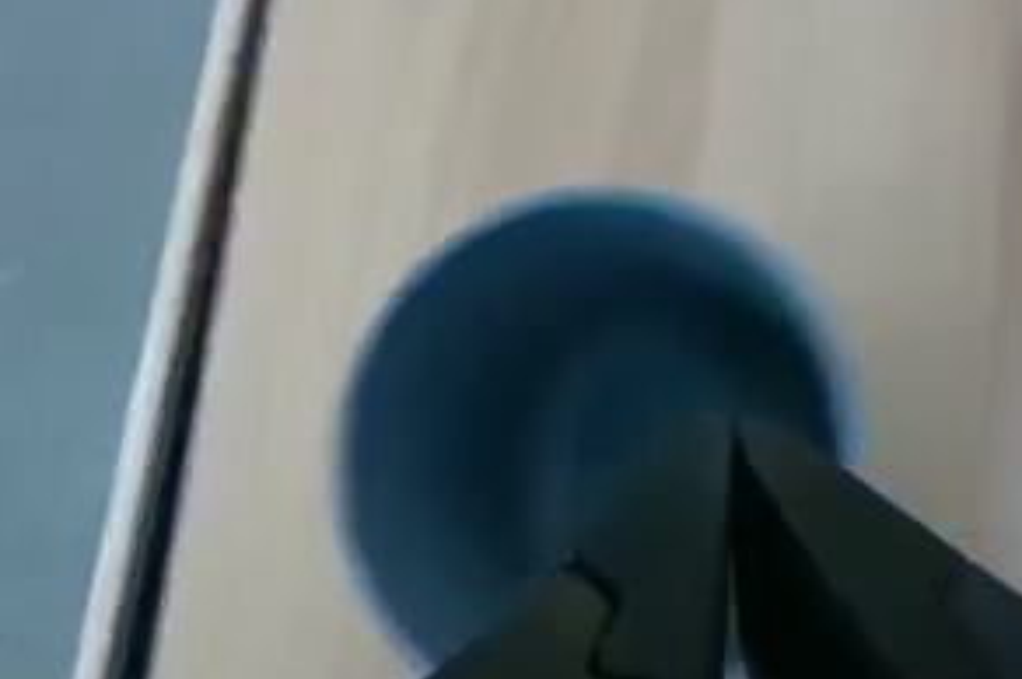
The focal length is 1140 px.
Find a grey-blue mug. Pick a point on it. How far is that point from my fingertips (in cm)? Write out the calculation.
Where the fingertips would meet: pixel (727, 465), depth ≈ 11.0 cm
Grey-blue mug: pixel (600, 320), depth ≈ 23.3 cm
Ahead = object depth − fingertip depth = 23.3 − 11.0 = 12.3 cm
Right of the fingertips ≈ -1.5 cm
Down from the fingertips ≈ -0.8 cm
Straight-line distance = √(ahead² + right² + down²) = √(12.3² + (-1.5)² + (-0.8)²) = 12.4 cm
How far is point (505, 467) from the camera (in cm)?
23.7
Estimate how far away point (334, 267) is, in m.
0.295
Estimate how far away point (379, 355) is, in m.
0.190
